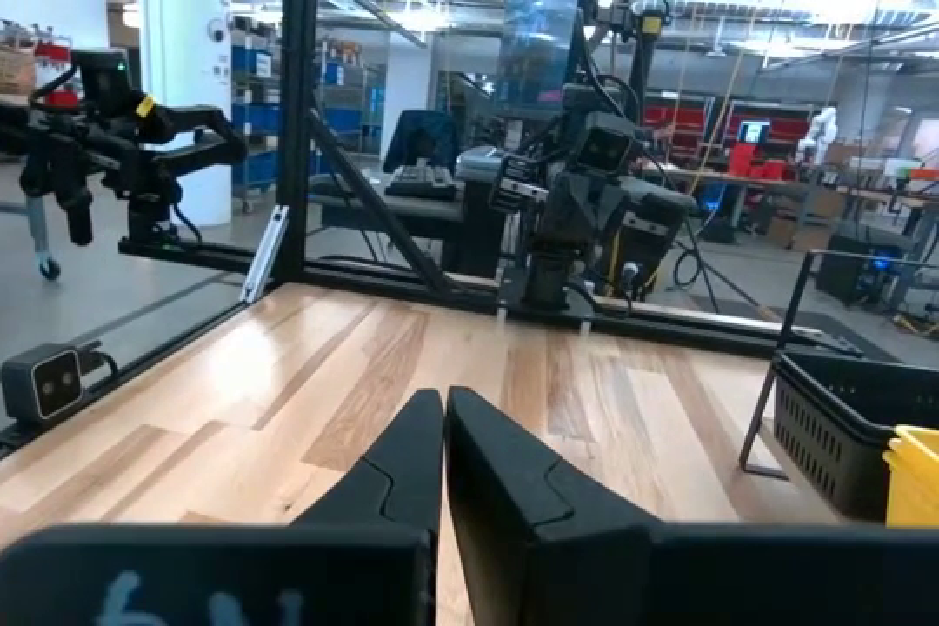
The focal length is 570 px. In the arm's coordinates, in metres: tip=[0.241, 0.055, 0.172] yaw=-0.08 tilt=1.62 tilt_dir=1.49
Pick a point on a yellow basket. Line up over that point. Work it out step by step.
Yellow basket: pixel (910, 458)
Going straight down, the gripper lands: below the picture
Gap right in the picture ≈ 0.251 m
Gap up in the picture ≈ 0.140 m
Picture right, in the arm's axes = (cos(yaw), sin(yaw)) = (cos(-0.08), sin(-0.08)) = (0.997, -0.080)
Picture up, in the arm's axes = (-sin(yaw), cos(yaw)) = (0.080, 0.997)
Move = gap right × picture right + gap up × picture up = 0.251 × (0.997, -0.080) + 0.140 × (0.080, 0.997) = (0.261, 0.120) m
New position = tip + move = (0.241, 0.055) + (0.261, 0.120) = (0.502, 0.175) m
Distance to move = √(0.261² + 0.120²) = 0.287 m
Lined up already (within 0.02 m)? 0.287 ≥ 0.02, so no
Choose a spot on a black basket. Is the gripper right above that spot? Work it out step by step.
Black basket: pixel (894, 393)
Going straight down, the gripper lands: below the picture
Gap right in the picture ≈ 0.354 m
Gap up in the picture ≈ 0.260 m
Picture right, in the arm's axes = (cos(yaw), sin(yaw)) = (cos(-0.08), sin(-0.08)) = (0.997, -0.080)
Picture up, in the arm's axes = (-sin(yaw), cos(yaw)) = (0.080, 0.997)
Move = gap right × picture right + gap up × picture up = 0.354 × (0.997, -0.080) + 0.260 × (0.080, 0.997) = (0.374, 0.231) m
New position = tip + move = (0.241, 0.055) + (0.374, 0.231) = (0.615, 0.286) m
Distance to move = √(0.374² + 0.231²) = 0.440 m
Lined up (within 0.02 m)? 0.440 ≥ 0.02, so no
